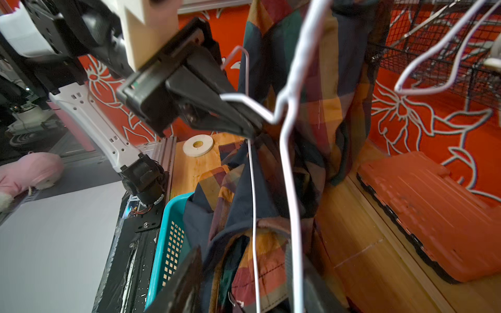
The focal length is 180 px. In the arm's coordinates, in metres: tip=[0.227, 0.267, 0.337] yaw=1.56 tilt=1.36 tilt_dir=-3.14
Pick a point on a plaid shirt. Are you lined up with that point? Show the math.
Plaid shirt: at (333, 123)
Spot straight below the gripper: below the image
Offset right in the image ≈ 0.181 m
Offset up in the image ≈ 0.293 m
Image right, in the arm's axes = (cos(yaw), sin(yaw)) = (cos(1.56), sin(1.56)) = (0.011, 1.000)
Image up, in the arm's axes = (-sin(yaw), cos(yaw)) = (-1.000, 0.011)
Move = offset right · image right + offset up · image up = 0.181 · (0.011, 1.000) + 0.293 · (-1.000, 0.011) = (-0.291, 0.184) m
Goal = tip + move = (0.227, 0.267) + (-0.291, 0.184) = (-0.064, 0.451) m
Length of the move = √((-0.291)² + 0.184²) = 0.344 m
Lined up (within 0.02 m)? 0.344 ≥ 0.02, so no
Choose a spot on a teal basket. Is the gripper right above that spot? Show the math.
Teal basket: at (173, 246)
Spot straight below the gripper: below the image
Offset right in the image ≈ -0.164 m
Offset up in the image ≈ 0.123 m
Image right, in the arm's axes = (cos(yaw), sin(yaw)) = (cos(1.56), sin(1.56)) = (0.011, 1.000)
Image up, in the arm's axes = (-sin(yaw), cos(yaw)) = (-1.000, 0.011)
Move = offset right · image right + offset up · image up = -0.164 · (0.011, 1.000) + 0.123 · (-1.000, 0.011) = (-0.125, -0.163) m
Goal = tip + move = (0.227, 0.267) + (-0.125, -0.163) = (0.102, 0.104) m
Length of the move = √((-0.125)² + (-0.163)²) = 0.205 m
Lined up (within 0.02 m)? 0.205 ≥ 0.02, so no
